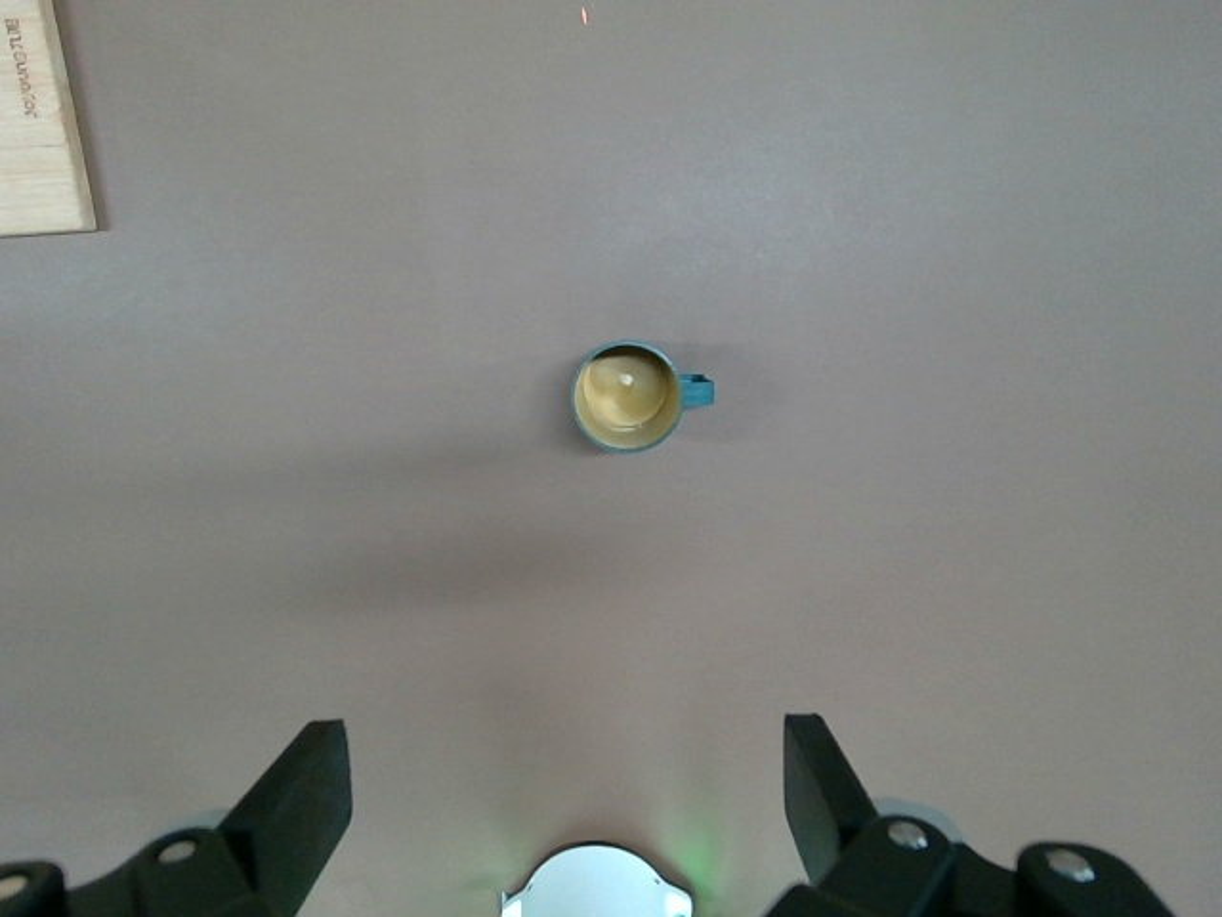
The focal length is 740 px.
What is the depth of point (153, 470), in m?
0.653
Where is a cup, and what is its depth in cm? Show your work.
Pixel: (631, 390)
Endpoints: (582, 431), (672, 361)
Size in pixels = sqrt((672 - 582)**2 + (431 - 361)**2) = 114 px
Real size ~ 9.4 cm
Depth = focal length * real size / size in pixels = 740 * 9.4 / 114 = 61.0 cm
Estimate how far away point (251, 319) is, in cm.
62.4
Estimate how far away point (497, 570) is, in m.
0.665
